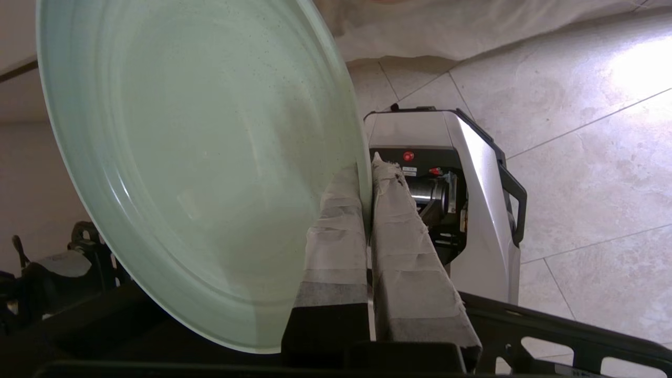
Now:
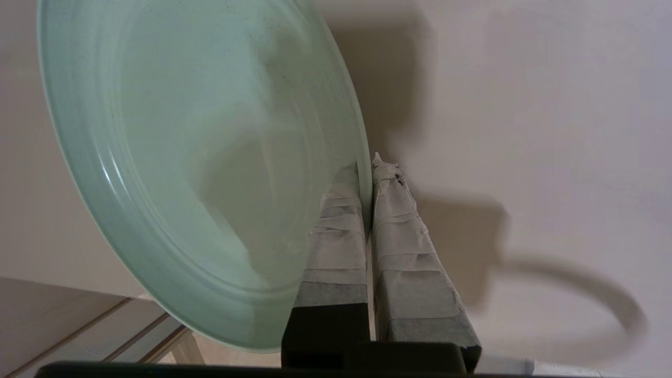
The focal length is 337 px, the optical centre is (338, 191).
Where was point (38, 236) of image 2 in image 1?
out of view
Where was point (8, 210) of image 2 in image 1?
out of view
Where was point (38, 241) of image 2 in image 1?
out of view
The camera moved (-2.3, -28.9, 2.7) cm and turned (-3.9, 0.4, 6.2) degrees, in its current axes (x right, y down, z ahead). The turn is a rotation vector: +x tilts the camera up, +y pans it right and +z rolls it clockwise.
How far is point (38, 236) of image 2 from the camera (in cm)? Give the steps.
Match in image 1: out of view, so can't triangulate
Estimated depth ≈ 31.9 cm
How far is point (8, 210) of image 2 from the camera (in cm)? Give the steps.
Match in image 1: out of view, so can't triangulate
Estimated depth ≈ 32.0 cm
